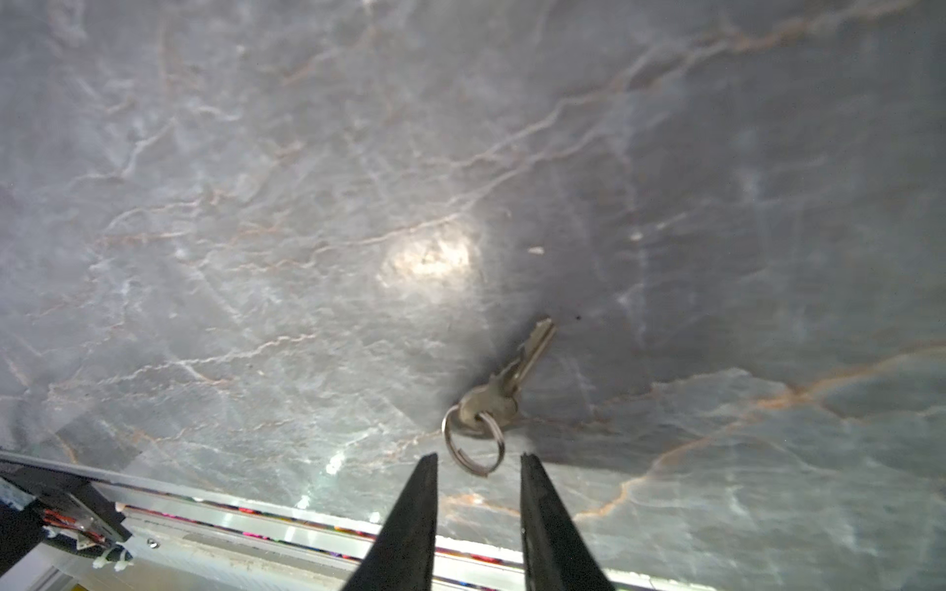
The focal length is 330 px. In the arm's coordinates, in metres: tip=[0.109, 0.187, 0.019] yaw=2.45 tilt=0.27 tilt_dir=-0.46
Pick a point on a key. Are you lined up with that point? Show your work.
Key: at (506, 382)
Where the gripper would land: (482, 442)
Offset right in the image: about 0.007 m
Offset up in the image: about 0.026 m
Image right, in the arm's axes = (cos(yaw), sin(yaw)) = (cos(2.45), sin(2.45)) = (-0.770, 0.638)
Image up, in the arm's axes = (-sin(yaw), cos(yaw)) = (-0.638, -0.770)
Move = offset right * image right + offset up * image up = 0.007 * (-0.770, 0.638) + 0.026 * (-0.638, -0.770) = (-0.022, -0.016) m
New position = tip + move = (0.109, 0.187) + (-0.022, -0.016) = (0.087, 0.171) m
Distance to move = sqrt((-0.022)^2 + (-0.016)^2) = 0.027 m
Lined up (within 0.02 m)? 0.027 >= 0.02, so no
